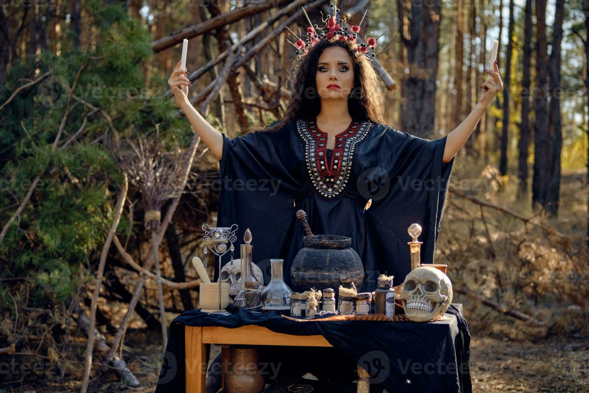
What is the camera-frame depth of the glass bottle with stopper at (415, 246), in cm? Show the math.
Opposite edges: (414, 223), (415, 269)
Actual size parallel to the image plane: about 22.5 cm
Size in pixels = sqrt((415 - 414)^2 + (269 - 223)^2) = 46 px
Focal length: about 650 px
Distance = focal length * actual size / size in pixels = 650 * 22.5 / 46 = 317.9 cm
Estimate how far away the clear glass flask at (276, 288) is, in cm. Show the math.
Opposite edges: (277, 258), (275, 311)
Actual size parallel to the image plane: about 25.1 cm
Size in pixels = sqrt((277 - 275)^2 + (311 - 258)^2) = 53 px
Distance = focal length * actual size / size in pixels = 650 * 25.1 / 53 = 307.8 cm
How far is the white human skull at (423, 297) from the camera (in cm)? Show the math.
Opposite edges: (426, 266), (426, 322)
Actual size parallel to the image plane: about 24.5 cm
Size in pixels = 322 - 266 = 56 px
Distance = focal length * actual size / size in pixels = 650 * 24.5 / 56 = 284.4 cm
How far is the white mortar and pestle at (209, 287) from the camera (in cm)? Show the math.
Opposite edges: (199, 257), (208, 313)
Actual size parallel to the image plane: about 27.2 cm
Size in pixels = sqrt((208 - 199)^2 + (313 - 257)^2) = 57 px
Distance = focal length * actual size / size in pixels = 650 * 27.2 / 57 = 310.2 cm
